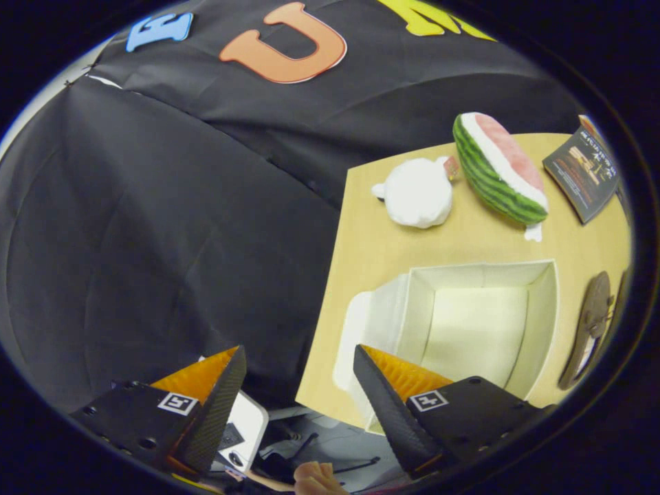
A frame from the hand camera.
What's the distance from my viewpoint to the wooden table at (368,247) in inches? Just the number.
21.4
Depth reading at the white storage box at (478,316) in inches? Just the number.
11.7
I'd like to know how much farther the spot at (309,201) is than the white plush toy at (417,192) from where the camera is. (Unit: inches) Just the number.
23.2
Who is nearer to the camera, the spot at (261,320) or the spot at (162,323)?
spot at (162,323)
Give the depth of the spot at (330,313) relative to the camera. (Unit: inches) Just the number.
20.9
